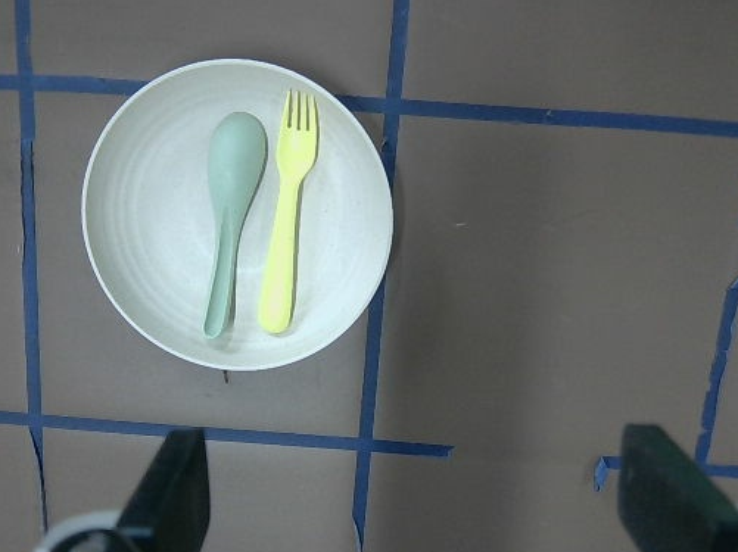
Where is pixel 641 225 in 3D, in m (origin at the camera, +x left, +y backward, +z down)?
(-0.178, -0.452, -0.033)

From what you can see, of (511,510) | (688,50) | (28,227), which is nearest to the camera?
(688,50)

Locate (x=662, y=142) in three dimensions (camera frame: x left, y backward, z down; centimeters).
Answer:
(-18.7, -44.0, -8.5)

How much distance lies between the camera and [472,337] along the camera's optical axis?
47.1 centimetres

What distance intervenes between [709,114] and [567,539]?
310 millimetres

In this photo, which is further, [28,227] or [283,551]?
[283,551]

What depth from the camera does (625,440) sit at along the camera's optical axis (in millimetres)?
143

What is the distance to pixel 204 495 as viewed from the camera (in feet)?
0.465

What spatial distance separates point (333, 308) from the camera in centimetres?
45.7

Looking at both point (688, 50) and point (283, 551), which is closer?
point (688, 50)

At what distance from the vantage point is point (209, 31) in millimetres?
432

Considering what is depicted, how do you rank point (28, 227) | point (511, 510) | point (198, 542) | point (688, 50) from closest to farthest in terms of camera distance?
1. point (198, 542)
2. point (688, 50)
3. point (28, 227)
4. point (511, 510)

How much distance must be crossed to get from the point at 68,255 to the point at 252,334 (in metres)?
0.136

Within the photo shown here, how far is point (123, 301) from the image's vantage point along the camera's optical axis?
0.446 metres

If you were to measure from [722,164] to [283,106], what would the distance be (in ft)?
0.927

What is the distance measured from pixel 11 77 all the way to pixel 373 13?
9.23 inches

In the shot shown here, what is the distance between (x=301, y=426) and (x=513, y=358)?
0.512 ft

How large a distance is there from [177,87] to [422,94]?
0.498 feet

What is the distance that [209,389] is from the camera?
0.484 metres

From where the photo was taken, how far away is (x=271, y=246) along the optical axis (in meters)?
0.450

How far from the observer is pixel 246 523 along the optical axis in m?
0.505

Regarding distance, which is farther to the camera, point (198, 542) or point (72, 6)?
point (72, 6)

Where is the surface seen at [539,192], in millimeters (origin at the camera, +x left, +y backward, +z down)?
(-111, -449, -55)
